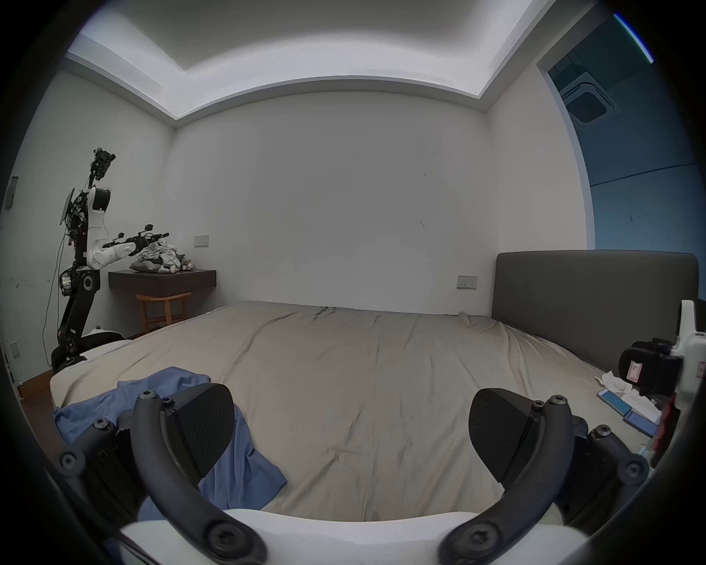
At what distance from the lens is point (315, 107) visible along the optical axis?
4.377 feet

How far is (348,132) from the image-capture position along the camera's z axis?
1357 mm

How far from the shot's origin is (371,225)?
1.431 metres

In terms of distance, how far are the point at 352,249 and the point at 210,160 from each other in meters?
1.571

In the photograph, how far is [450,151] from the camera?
4.396 feet

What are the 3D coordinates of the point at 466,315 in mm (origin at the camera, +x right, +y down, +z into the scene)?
(856, 241, 1428)

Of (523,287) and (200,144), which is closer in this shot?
(523,287)

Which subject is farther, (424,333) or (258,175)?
(258,175)

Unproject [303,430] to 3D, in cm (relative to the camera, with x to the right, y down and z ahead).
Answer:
(-10.6, 31.1, 36.3)

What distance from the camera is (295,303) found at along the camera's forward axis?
1.510 m

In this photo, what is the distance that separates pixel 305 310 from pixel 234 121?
6.144 feet

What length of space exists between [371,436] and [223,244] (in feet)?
5.562

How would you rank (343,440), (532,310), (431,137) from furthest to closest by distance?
(431,137) > (532,310) > (343,440)

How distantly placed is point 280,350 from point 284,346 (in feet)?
0.145

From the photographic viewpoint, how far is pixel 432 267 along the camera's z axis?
1446 millimetres

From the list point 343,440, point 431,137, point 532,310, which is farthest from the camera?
point 431,137

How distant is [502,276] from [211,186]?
8.113ft

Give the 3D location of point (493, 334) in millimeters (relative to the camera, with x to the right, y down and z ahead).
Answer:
(798, 289, 1002)

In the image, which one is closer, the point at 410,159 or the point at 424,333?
the point at 424,333

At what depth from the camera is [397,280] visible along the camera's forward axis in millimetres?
1466

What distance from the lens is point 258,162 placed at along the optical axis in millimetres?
1402

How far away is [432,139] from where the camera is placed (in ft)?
4.380

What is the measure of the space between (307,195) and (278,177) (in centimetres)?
29.5
